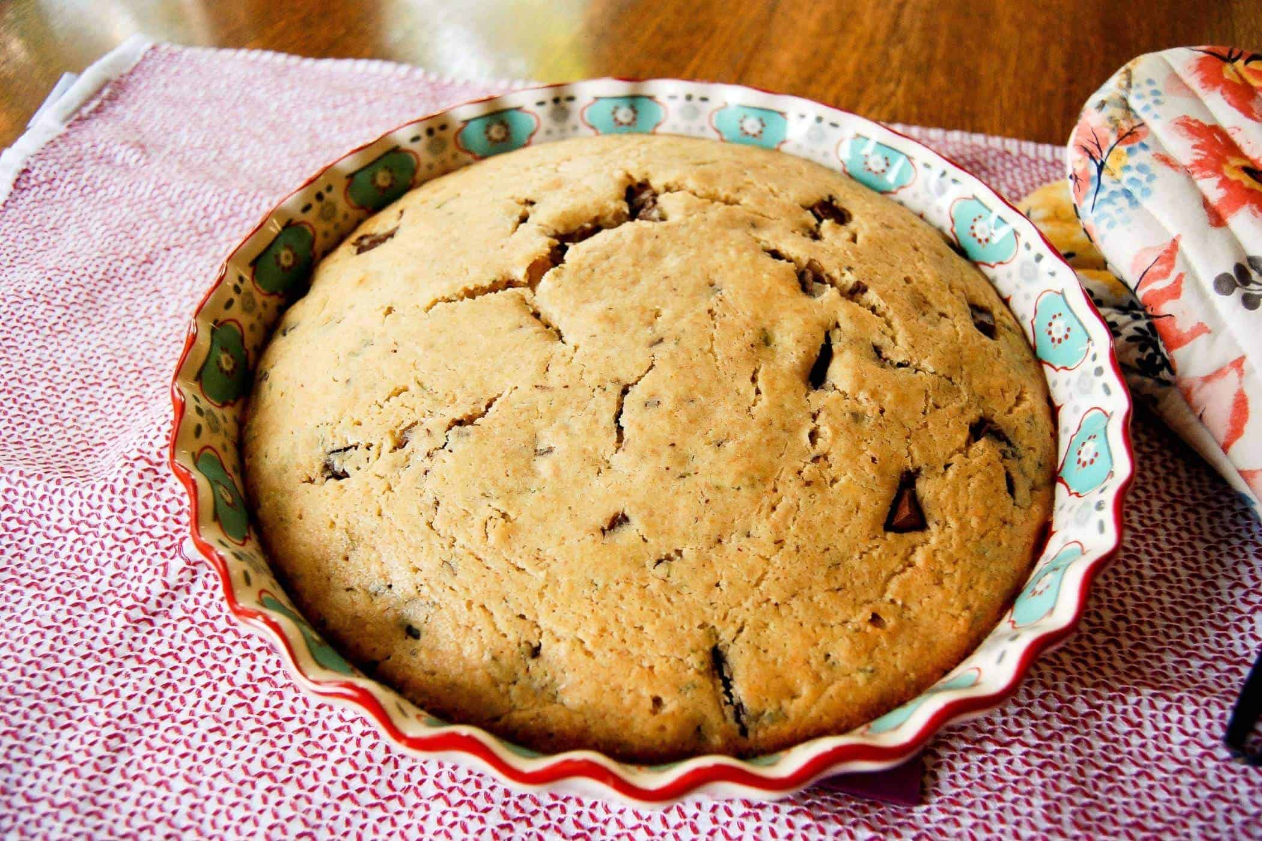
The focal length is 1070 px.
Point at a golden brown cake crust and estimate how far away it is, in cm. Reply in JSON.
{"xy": [649, 452], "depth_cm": 26.6}
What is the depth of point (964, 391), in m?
0.29
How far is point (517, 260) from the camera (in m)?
0.31
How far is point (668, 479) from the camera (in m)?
0.26
